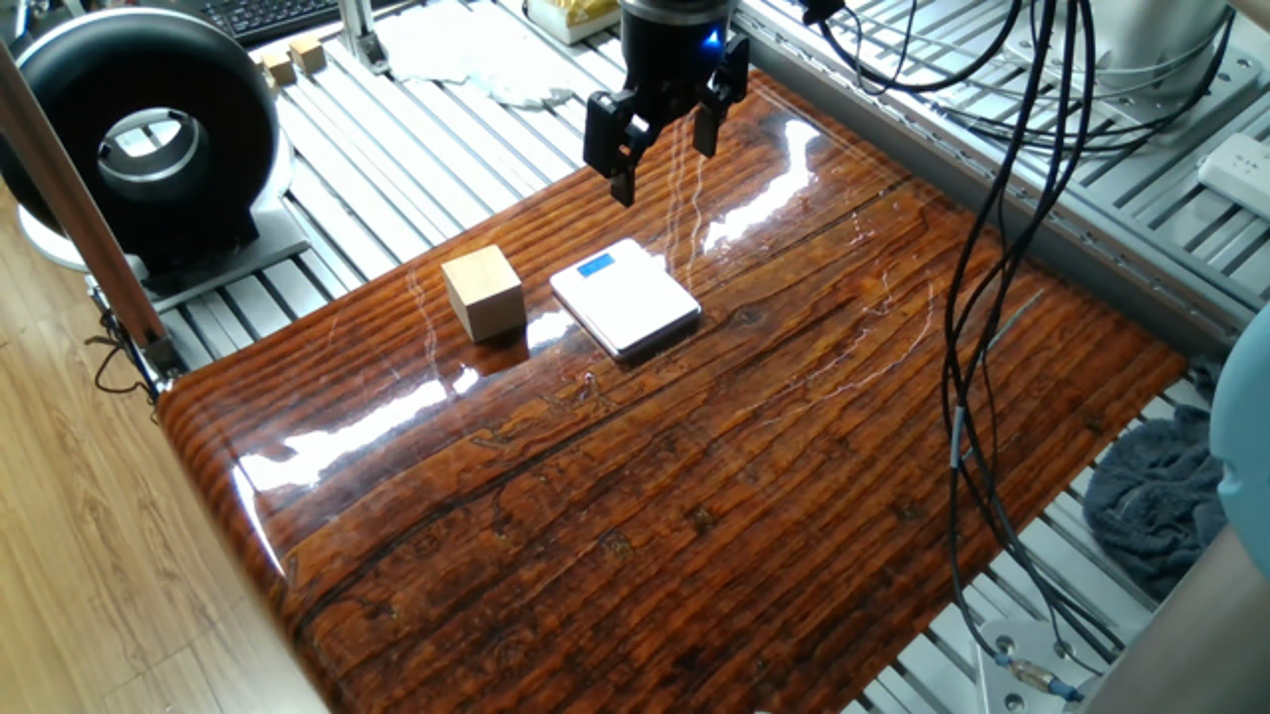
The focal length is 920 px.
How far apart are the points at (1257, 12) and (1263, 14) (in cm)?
0.3
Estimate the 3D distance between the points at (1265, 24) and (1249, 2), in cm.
1.2
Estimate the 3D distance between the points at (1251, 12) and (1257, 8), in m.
0.007
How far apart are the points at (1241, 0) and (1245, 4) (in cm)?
0.2
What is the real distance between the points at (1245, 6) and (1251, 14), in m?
0.004
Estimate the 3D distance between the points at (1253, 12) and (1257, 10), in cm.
0.4
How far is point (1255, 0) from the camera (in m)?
0.354
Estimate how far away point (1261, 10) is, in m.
0.356
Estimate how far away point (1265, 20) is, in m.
0.359
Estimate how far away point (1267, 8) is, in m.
0.351
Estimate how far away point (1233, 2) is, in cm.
36.9
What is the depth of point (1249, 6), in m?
0.361
